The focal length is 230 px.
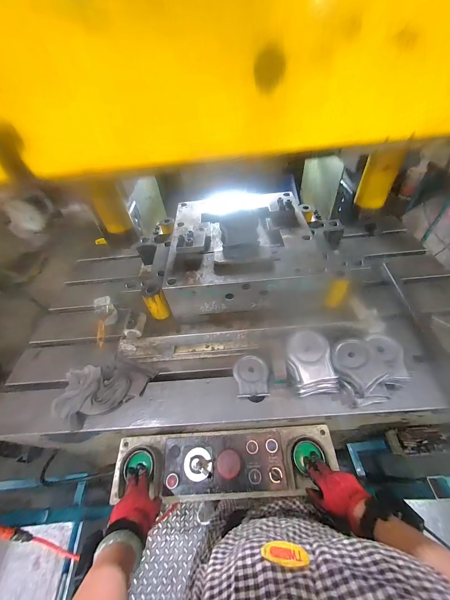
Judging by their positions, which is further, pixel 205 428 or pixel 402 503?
pixel 205 428

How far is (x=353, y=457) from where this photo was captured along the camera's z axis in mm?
856

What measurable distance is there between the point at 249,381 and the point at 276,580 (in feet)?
1.343

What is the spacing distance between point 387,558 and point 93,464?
46.94 inches

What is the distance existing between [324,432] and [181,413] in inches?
14.71

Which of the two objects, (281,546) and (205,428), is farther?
(205,428)

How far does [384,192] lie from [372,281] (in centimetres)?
58.2

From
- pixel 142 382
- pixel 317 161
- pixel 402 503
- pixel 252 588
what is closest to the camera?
pixel 252 588

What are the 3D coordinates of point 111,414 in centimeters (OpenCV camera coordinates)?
(-29.0, 29.3, 59.5)

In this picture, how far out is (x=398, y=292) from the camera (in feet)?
2.515

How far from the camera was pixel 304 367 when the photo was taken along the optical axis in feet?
1.775

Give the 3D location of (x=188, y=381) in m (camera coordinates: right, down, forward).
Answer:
(-0.101, 0.223, 0.639)

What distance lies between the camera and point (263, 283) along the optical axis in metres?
0.538

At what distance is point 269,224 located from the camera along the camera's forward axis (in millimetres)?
640

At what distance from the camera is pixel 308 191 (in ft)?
4.505

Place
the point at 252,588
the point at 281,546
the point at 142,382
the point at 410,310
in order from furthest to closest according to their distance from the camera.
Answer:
the point at 410,310 → the point at 142,382 → the point at 281,546 → the point at 252,588

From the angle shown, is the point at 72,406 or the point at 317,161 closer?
the point at 72,406

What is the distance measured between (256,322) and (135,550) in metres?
0.470

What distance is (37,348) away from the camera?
0.710 m

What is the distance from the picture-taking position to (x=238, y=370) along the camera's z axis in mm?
636

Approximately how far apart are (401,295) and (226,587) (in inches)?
33.17

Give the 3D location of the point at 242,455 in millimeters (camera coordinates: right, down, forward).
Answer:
(44, 390, 583)

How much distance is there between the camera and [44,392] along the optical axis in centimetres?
58.0
